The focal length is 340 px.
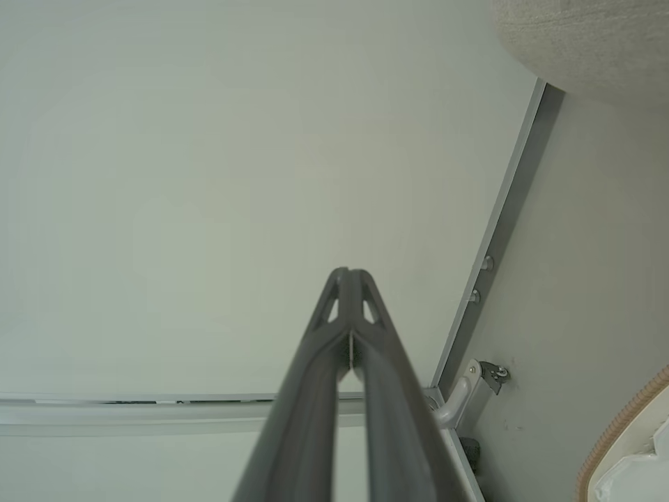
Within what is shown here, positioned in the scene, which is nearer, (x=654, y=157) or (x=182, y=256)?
(x=654, y=157)

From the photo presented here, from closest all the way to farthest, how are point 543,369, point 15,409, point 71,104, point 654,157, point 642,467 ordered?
point 642,467 < point 654,157 < point 71,104 < point 543,369 < point 15,409

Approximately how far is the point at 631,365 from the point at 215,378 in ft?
2.684

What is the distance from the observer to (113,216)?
0.612m

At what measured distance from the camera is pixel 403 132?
1.960 feet

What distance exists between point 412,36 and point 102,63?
1.550 ft

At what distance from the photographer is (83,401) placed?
2.660 ft

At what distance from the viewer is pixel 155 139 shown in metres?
0.562

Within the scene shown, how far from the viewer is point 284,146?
59.1 centimetres

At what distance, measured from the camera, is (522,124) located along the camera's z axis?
60.7 centimetres

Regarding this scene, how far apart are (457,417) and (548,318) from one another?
1.084ft

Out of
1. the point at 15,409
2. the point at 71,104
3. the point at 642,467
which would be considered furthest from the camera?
the point at 15,409

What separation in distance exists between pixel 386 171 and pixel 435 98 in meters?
0.146

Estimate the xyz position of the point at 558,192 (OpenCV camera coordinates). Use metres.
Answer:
(0.412, -0.107, 0.617)

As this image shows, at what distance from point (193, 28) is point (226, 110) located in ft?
0.392

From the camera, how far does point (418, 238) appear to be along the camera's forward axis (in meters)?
0.705

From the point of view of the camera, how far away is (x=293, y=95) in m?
0.553

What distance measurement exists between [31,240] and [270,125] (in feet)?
1.611

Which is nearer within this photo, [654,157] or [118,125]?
[654,157]

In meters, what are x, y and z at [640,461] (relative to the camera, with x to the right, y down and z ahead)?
(0.325, 0.223, 0.342)

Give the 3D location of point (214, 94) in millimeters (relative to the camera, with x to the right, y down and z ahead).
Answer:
(-190, -248, 541)

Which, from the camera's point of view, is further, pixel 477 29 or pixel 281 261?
pixel 281 261

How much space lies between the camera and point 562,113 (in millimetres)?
611
